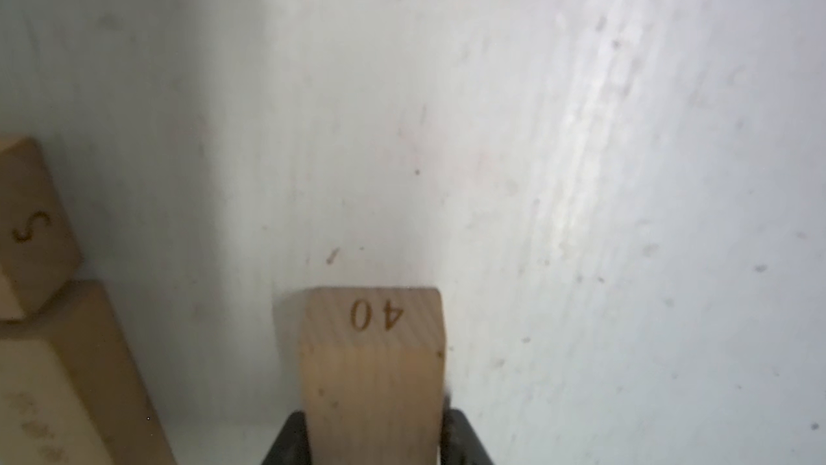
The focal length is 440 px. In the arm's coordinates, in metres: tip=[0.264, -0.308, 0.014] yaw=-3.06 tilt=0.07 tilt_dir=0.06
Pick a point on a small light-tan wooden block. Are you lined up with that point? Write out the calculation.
Small light-tan wooden block: at (373, 354)
Spot straight below the gripper: (381, 433)
Offset right in the image ≈ 0.000 m
Offset up in the image ≈ 0.032 m
Image right, in the arm's axes = (cos(yaw), sin(yaw)) = (cos(-3.06), sin(-3.06)) = (-0.997, -0.082)
Image up, in the arm's axes = (-sin(yaw), cos(yaw)) = (0.082, -0.997)
Move = offset right × image right + offset up × image up = 0.000 × (-0.997, -0.082) + 0.032 × (0.082, -0.997) = (0.003, -0.032) m
New position = tip + move = (0.264, -0.308) + (0.003, -0.032) = (0.267, -0.340) m
Distance to move = √(0.003² + (-0.032)²) = 0.032 m
Lined up (within 0.02 m)? 0.032 ≥ 0.02, so no
